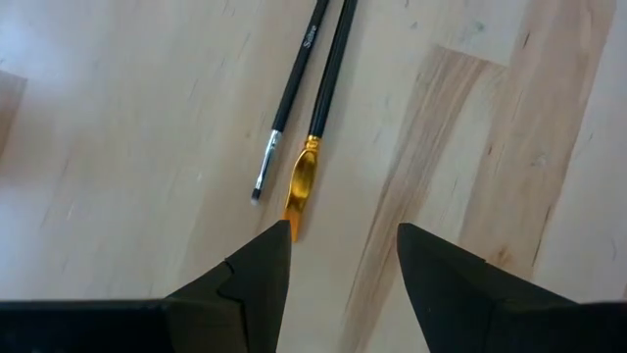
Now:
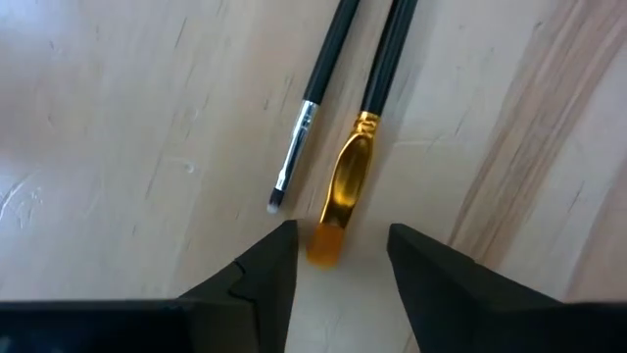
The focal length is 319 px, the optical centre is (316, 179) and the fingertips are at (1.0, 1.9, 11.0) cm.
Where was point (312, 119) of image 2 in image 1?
[277, 142]
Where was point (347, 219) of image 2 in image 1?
[302, 207]
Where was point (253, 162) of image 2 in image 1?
[241, 172]
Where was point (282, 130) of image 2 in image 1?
[260, 151]
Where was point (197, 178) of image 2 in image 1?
[203, 184]
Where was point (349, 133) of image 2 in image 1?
[301, 150]
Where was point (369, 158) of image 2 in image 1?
[315, 166]
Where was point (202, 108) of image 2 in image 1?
[207, 137]
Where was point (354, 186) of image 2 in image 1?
[306, 184]
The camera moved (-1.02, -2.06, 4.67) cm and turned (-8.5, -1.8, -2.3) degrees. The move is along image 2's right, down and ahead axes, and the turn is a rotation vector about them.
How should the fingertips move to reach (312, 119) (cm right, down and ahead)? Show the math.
In image 1: (277, 142)
Lens distortion: small
Corrected for the turn = (277, 142) rotated by (8.5, 1.8, 2.3) degrees = (289, 92)
Shift in y = 92 - 119 = -27 px
Pixels from centre = 92 - 179 = -87 px
Depth = (focal length * move down - pixels from centre * move ahead) / shift = (319 * (-2.06) - (-87) * 4.67) / (-27) = (-657.14 - (-406.29)) / (-27) = -250.85 / (-27) = 9.3 cm
Right of the camera = (x - centre x) * depth / focal length = (312 - 316) * 9.3 / 319 = -0.1 cm
Down from the camera = (y - centre y) * depth / focal length = (119 - 179) * 9.3 / 319 = -1.7 cm
Offset = (right, down, depth) - fingertips = (-0.1, -1.7, 9.3) - (1.0, 1.9, 11.0) = (-1.1, -3.6, -1.7) cm
Would closing now pinch that exact spot? no
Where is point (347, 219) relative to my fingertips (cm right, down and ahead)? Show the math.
In image 1: (302, 207)
Lens distortion: small
Corrected for the turn = (302, 207) rotated by (8.5, 1.8, 2.3) degrees = (312, 159)
Shift in y = 159 - 219 = -60 px
Pixels from centre = 159 - 179 = -20 px
Depth = (focal length * move down - pixels from centre * move ahead) / shift = (319 * (-2.06) - (-20) * 4.67) / (-60) = (-657.14 - (-93.4)) / (-60) = -563.74 / (-60) = 9.4 cm
Right of the camera = (x - centre x) * depth / focal length = (347 - 316) * 9.4 / 319 = 0.9 cm
Down from the camera = (y - centre y) * depth / focal length = (219 - 179) * 9.4 / 319 = 1.2 cm
Offset = (right, down, depth) - fingertips = (0.9, 1.2, 9.4) - (1.0, 1.9, 11.0) = (-0.1, -0.7, -1.6) cm
Would closing now pinch that exact spot? maybe
